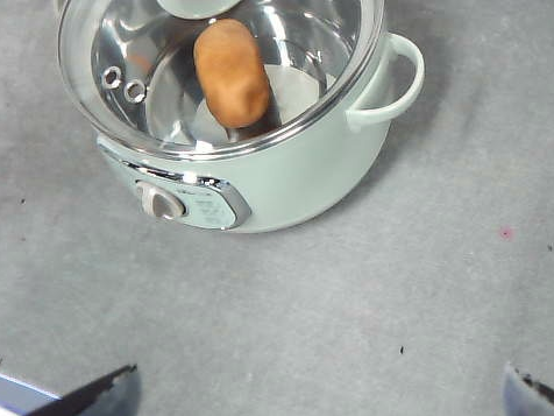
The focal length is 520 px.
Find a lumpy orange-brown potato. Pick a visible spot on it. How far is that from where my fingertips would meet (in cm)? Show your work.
Where the fingertips would meet: pixel (332, 379), depth ≈ 13.4 cm
Lumpy orange-brown potato: pixel (232, 75), depth ≈ 39.5 cm
Ahead = object depth − fingertip depth = 39.5 − 13.4 = 26.1 cm
Right of the fingertips ≈ -7.5 cm
Down from the fingertips ≈ -17.8 cm
Straight-line distance = √(ahead² + right² + down²) = √(26.1² + (-7.5)² + (-17.8)²) = 32.5 cm
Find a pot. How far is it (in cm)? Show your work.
Pixel: (196, 174)
Opposite edges: (87, 116), (395, 116)
Size in pixels = 395 − 87 = 308 px
Physical size ≈ 20.9 cm
Depth = focal length × physical size ÷ size in pixels = 520 × 20.9 ÷ 308 = 35.3 cm
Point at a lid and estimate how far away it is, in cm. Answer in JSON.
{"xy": [126, 51], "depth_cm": 41.9}
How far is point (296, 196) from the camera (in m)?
0.402
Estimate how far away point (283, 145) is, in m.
0.348
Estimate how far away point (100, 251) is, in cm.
48.7
